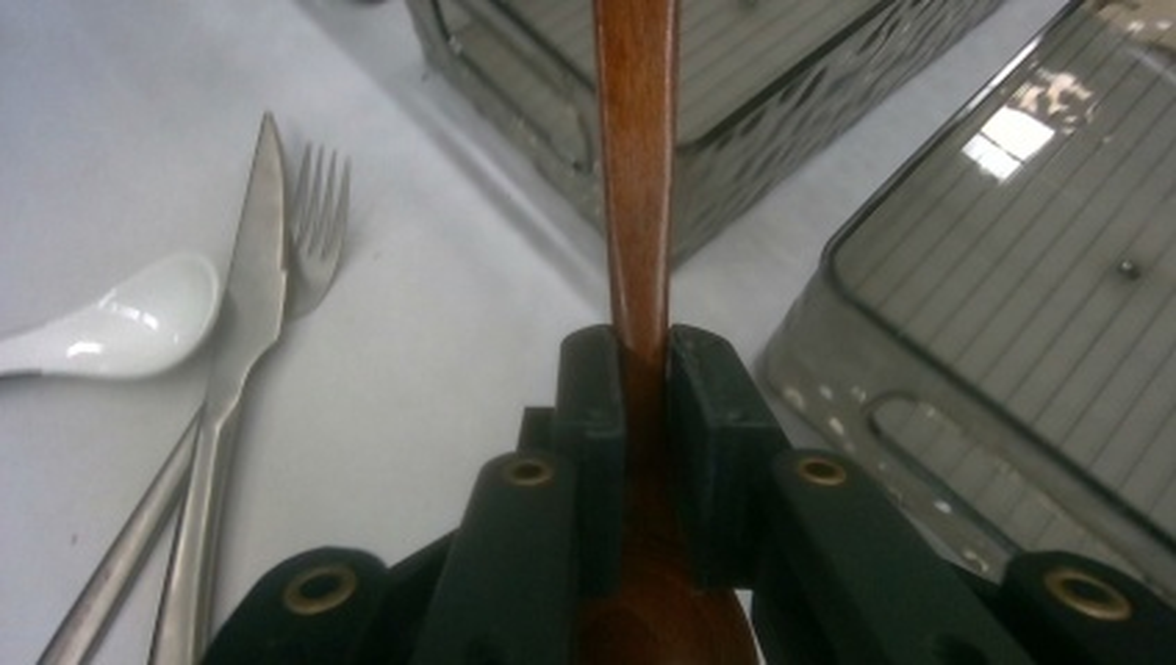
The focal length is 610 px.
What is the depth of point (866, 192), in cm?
23.7
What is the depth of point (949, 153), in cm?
24.1
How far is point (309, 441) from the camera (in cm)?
20.5
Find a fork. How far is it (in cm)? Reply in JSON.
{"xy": [317, 225], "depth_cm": 23.2}
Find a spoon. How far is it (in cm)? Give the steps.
Pixel: (137, 331)
Edge pixels: (43, 373), (217, 287)
Apparent size = √((217 - 43)² + (373 - 287)²) = 194 px
Actual size ≈ 6.8 cm
Depth = focal length · actual size / apparent size = 610 · 6.8 / 194 = 21.4 cm
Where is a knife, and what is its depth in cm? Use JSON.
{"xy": [251, 311], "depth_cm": 21.3}
